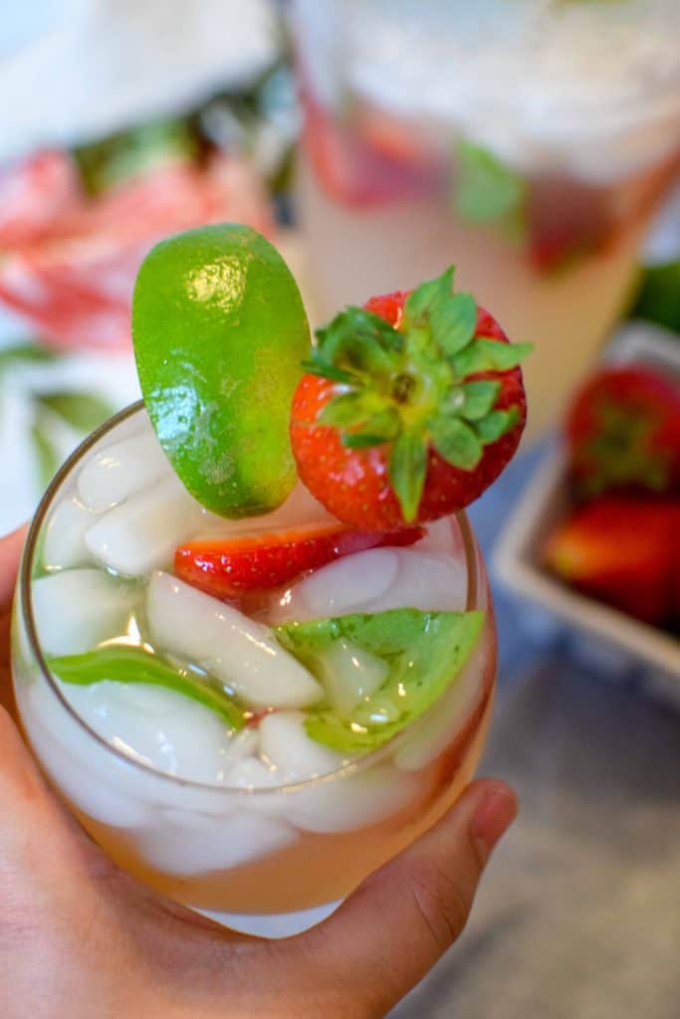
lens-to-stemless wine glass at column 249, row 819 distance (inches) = 11.3
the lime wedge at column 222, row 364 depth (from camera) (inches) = 11.3
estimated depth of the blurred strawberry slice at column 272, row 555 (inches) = 11.9
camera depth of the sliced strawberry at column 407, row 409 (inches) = 10.5
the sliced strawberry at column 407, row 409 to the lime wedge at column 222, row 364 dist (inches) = 1.5
